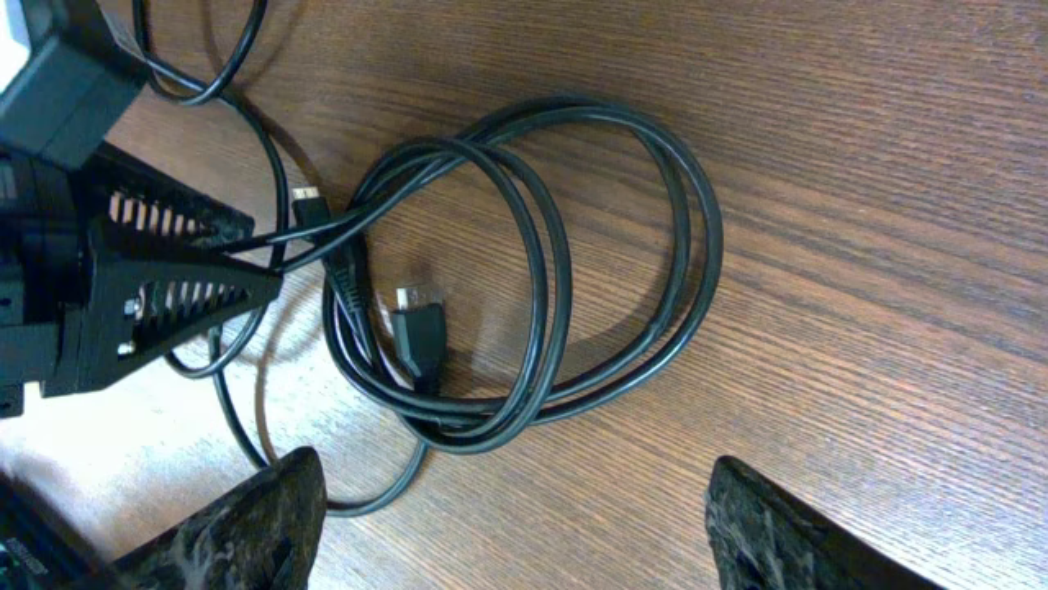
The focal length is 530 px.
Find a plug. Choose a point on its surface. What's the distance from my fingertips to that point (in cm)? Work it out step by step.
Where the fingertips would meet: pixel (518, 488), depth ≈ 9.5 cm
Plug: pixel (416, 318), depth ≈ 22.6 cm
Forward = object depth − fingertip depth = 22.6 − 9.5 = 13.1 cm
Right of the fingertips ≈ -4.3 cm
Down from the fingertips ≈ -2.4 cm
Straight-line distance = √(forward² + right² + down²) = √(13.1² + (-4.3)² + (-2.4)²) = 14.0 cm
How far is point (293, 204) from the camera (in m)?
0.252
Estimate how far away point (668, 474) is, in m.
0.197
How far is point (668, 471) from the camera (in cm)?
19.7
